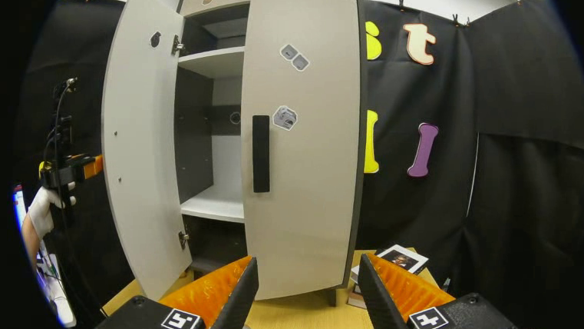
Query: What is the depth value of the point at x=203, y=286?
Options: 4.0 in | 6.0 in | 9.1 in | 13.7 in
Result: 4.0 in
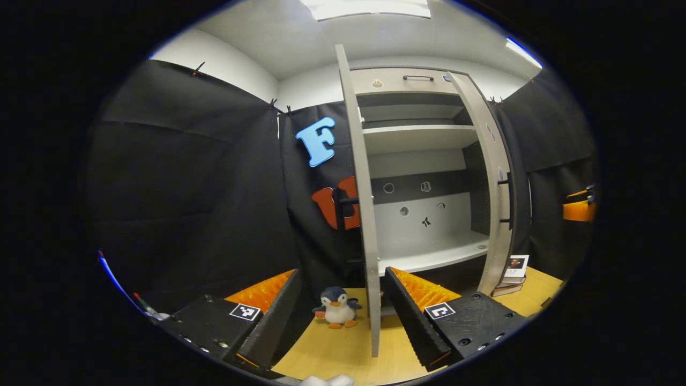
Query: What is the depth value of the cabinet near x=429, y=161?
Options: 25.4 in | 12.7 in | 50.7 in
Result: 25.4 in
